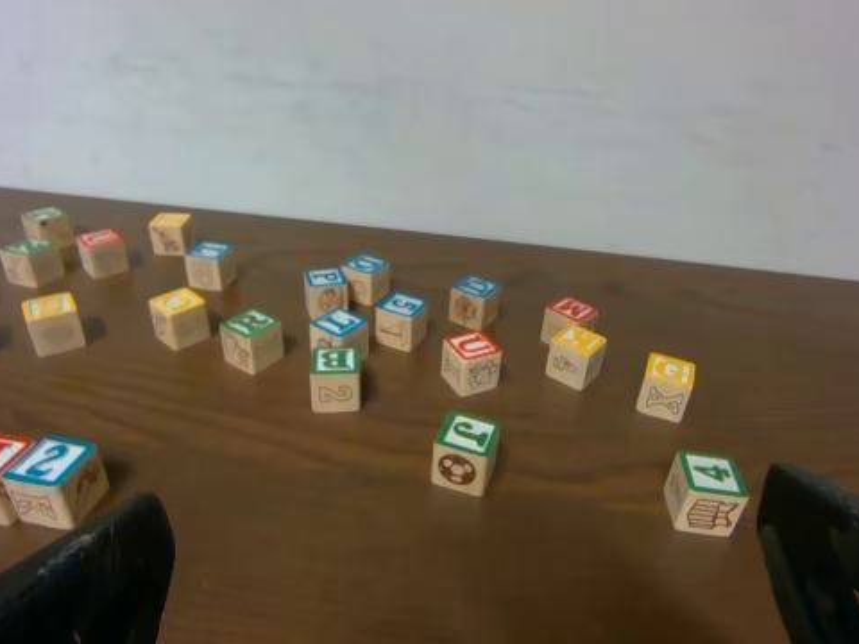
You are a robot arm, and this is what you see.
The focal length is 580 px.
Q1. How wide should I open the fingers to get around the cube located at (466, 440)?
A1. The span of the cube located at (466, 440) from edge to edge is 3.3 centimeters.

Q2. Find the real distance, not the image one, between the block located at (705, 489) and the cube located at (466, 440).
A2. In the real scene, the block located at (705, 489) and the cube located at (466, 440) are separated by 12.5 centimeters, point to point.

